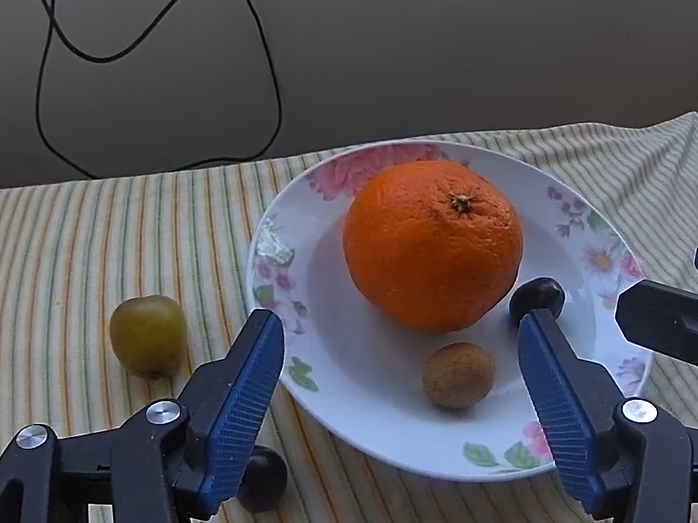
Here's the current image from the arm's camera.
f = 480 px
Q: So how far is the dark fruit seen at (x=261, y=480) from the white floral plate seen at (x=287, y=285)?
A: roughly 0.078 m
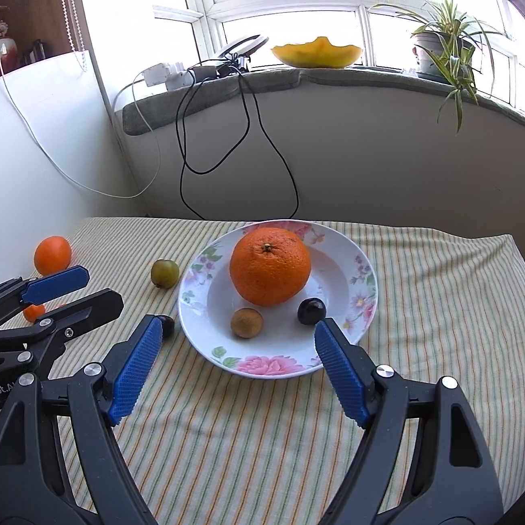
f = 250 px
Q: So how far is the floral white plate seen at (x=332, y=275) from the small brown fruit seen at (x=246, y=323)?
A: roughly 0.098 m
